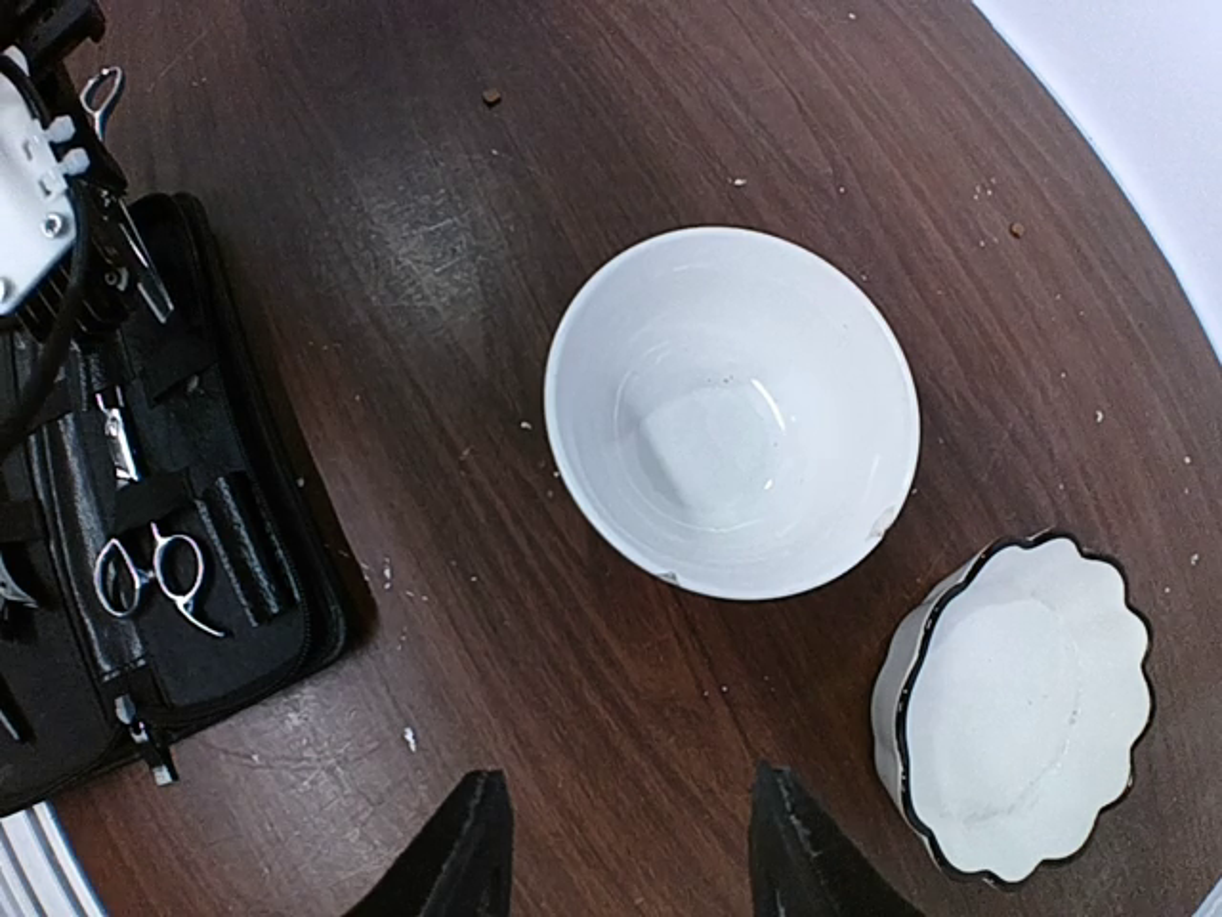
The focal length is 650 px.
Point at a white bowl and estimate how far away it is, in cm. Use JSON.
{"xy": [732, 396], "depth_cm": 24.3}
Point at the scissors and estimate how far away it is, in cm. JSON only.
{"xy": [111, 554], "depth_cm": 19.9}
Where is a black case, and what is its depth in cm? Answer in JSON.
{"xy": [218, 482], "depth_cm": 20.5}
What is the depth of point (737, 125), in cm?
28.9
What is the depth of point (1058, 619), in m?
0.236
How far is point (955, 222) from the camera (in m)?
0.293
